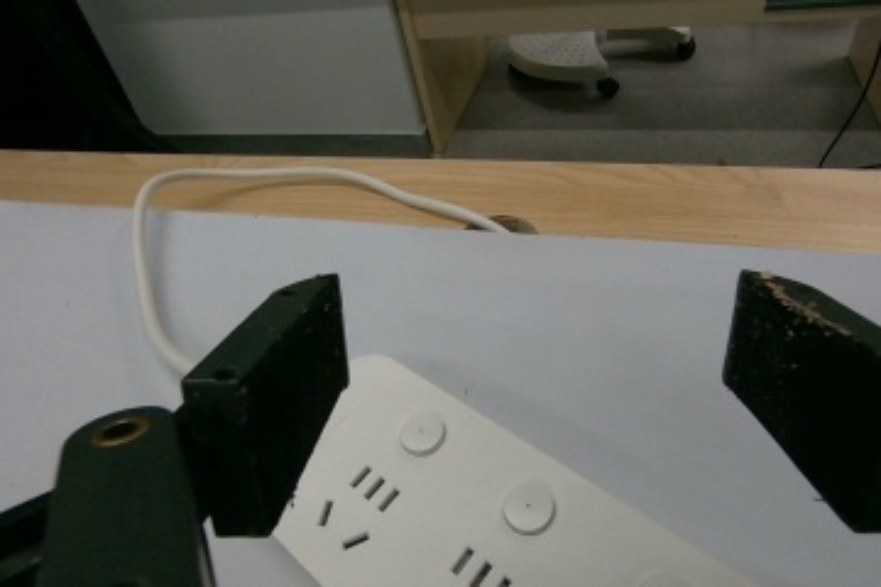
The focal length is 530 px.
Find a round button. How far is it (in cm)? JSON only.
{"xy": [529, 500], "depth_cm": 15.0}
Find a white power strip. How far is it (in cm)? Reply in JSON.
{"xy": [434, 507], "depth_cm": 15.5}
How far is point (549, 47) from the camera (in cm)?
171.6
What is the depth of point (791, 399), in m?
0.085
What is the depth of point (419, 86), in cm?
136.6
